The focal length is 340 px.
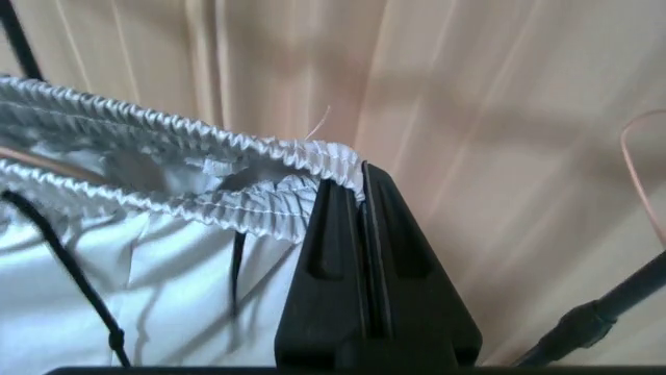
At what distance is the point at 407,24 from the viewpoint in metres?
0.47

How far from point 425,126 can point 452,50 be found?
133mm

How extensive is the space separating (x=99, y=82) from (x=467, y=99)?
673mm

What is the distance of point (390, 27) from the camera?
47.2cm

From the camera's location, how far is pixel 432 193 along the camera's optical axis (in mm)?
671

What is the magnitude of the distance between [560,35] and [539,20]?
1.35 inches

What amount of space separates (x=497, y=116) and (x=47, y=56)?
830 millimetres

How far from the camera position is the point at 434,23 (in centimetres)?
45.7

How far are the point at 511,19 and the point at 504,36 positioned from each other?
0.077ft

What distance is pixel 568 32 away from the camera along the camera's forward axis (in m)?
0.42

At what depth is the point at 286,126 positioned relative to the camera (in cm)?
62.6

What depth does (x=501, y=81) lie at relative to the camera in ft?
1.59

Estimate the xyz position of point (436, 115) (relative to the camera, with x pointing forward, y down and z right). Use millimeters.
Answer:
(552, -118, 171)

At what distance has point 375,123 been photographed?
0.59 meters

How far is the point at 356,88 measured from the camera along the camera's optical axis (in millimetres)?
546

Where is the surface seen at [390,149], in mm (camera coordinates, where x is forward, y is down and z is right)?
(619, -69, 108)

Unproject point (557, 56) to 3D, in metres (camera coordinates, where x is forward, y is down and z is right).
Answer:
(0.439, -0.171, 0.296)
